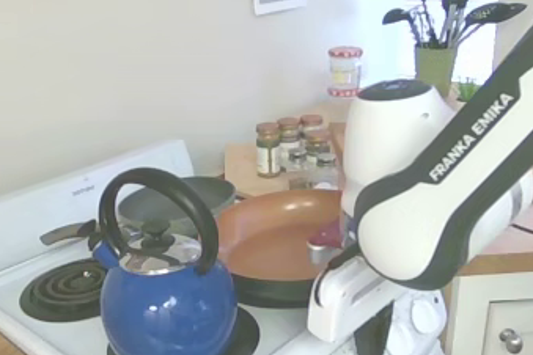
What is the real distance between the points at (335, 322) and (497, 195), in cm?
24.7
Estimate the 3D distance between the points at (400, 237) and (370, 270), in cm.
16.7
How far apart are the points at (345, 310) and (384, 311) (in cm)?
10.1
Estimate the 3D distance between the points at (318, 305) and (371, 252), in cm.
14.8
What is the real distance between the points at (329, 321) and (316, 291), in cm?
3.5
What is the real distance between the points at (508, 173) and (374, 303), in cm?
28.8
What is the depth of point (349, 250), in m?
0.627
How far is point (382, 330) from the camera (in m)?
0.720
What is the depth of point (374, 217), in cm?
49.0
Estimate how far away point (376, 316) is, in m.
0.697
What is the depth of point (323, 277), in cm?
60.7
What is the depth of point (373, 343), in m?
0.715
